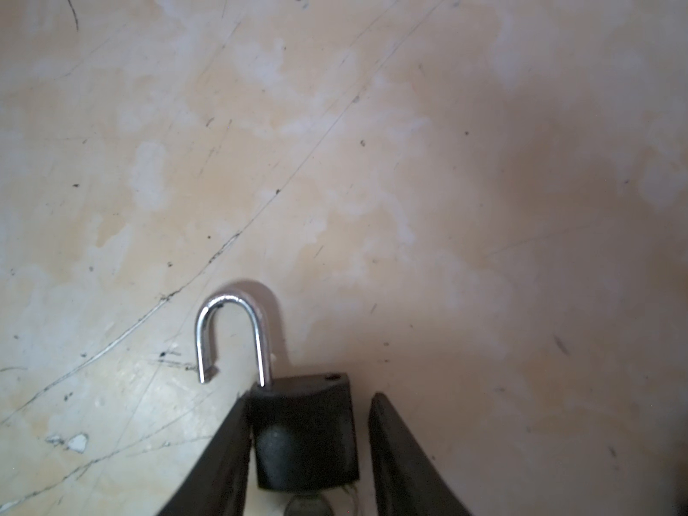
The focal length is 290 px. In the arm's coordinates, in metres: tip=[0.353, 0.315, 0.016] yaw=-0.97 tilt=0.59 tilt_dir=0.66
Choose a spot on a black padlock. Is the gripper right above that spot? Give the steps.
Black padlock: at (304, 428)
Where the gripper would land: (303, 417)
Error right in the picture ≈ 0.001 m
Error up in the picture ≈ -0.001 m
Picture right, in the arm's axes = (cos(yaw), sin(yaw)) = (cos(-0.97), sin(-0.97)) = (0.565, -0.825)
Picture up, in the arm's axes = (-sin(yaw), cos(yaw)) = (0.825, 0.565)
Move = error right × picture right + error up × picture up = 0.001 × (0.565, -0.825) + (-0.001) × (0.825, 0.565) = (0.000, -0.001) m
Target = tip + move = (0.353, 0.315) + (0.000, -0.001) = (0.353, 0.314) m
Length of the move = √(0.000² + (-0.001)²) = 0.001 m
Lined up (within 0.02 m)? 0.001 < 0.02, so yes
